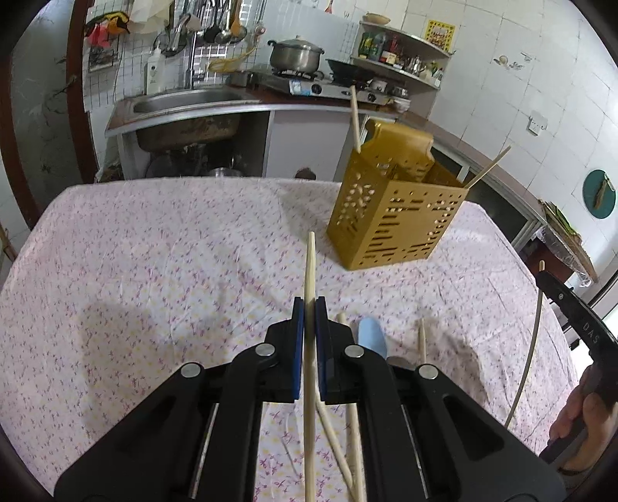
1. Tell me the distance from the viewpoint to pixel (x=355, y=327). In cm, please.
23.6
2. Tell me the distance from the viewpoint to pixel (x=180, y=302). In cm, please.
21.3
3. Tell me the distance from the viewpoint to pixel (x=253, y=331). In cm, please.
21.3
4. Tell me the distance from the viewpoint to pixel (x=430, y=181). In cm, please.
31.2
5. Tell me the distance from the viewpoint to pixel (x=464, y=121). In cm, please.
137.8
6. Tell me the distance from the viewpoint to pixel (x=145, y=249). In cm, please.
24.3
